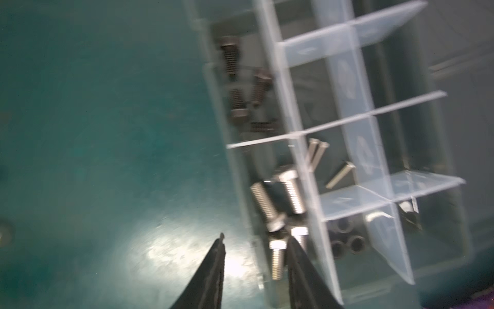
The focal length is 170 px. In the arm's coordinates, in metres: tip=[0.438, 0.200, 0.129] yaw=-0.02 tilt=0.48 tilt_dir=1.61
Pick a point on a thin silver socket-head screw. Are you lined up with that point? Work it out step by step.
Thin silver socket-head screw: pixel (276, 243)
Spot straight below the gripper: (253, 198)
Gap right in the picture ≈ 0.025 m
Gap up in the picture ≈ -0.045 m
Picture right, in the arm's axes = (cos(yaw), sin(yaw)) = (cos(-0.02), sin(-0.02)) = (1.000, -0.020)
Picture up, in the arm's axes = (-sin(yaw), cos(yaw)) = (0.020, 1.000)
Move = gap right × picture right + gap up × picture up = 0.025 × (1.000, -0.020) + (-0.045) × (0.020, 1.000) = (0.024, -0.045) m
Goal = tip + move = (0.438, 0.200) + (0.024, -0.045) = (0.462, 0.155) m
Length of the move = √(0.024² + (-0.045)²) = 0.051 m
Lined up (within 0.02 m)? 0.051 ≥ 0.02, so no
